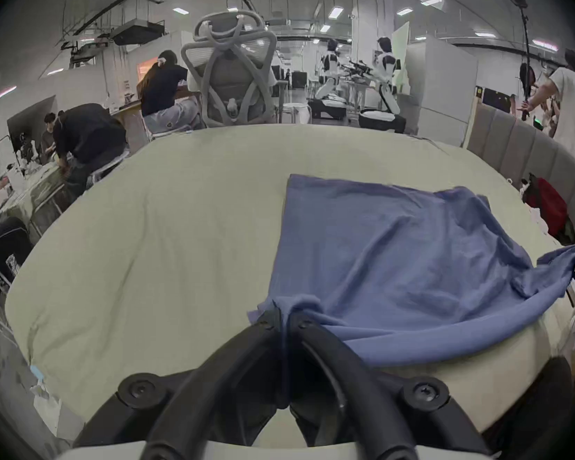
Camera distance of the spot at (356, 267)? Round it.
Roughly 26 centimeters.
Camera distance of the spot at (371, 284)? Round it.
Roughly 25 centimeters.
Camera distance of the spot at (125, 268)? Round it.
Roughly 26 centimeters.
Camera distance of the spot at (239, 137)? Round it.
Roughly 76 centimeters.
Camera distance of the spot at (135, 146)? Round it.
Roughly 176 centimeters.
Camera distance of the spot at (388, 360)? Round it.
Roughly 14 centimeters.
